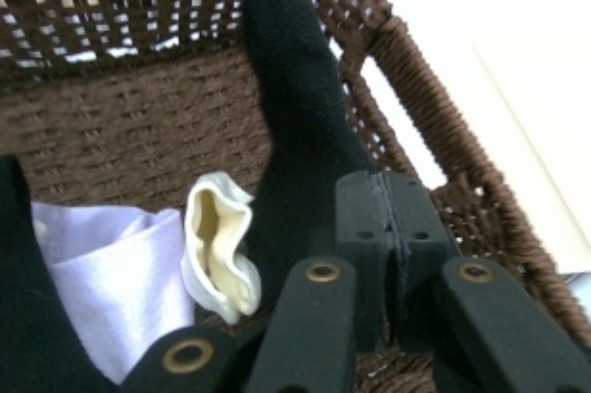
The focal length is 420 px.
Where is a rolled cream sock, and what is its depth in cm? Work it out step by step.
Location: (217, 242)
Opposite edges: (211, 174), (225, 321)
Span in pixels = √((225 − 211)² + (321 − 174)²) = 148 px
Physical span ≈ 7.0 cm
Depth = focal length × physical span ÷ span in pixels = 420 × 7.0 ÷ 148 = 19.9 cm
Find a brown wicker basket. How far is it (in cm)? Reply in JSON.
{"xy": [465, 209], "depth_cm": 19.8}
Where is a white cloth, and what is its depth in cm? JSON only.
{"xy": [121, 275], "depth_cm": 18.4}
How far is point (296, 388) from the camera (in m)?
0.049
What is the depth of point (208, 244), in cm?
18.6
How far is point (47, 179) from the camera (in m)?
0.224
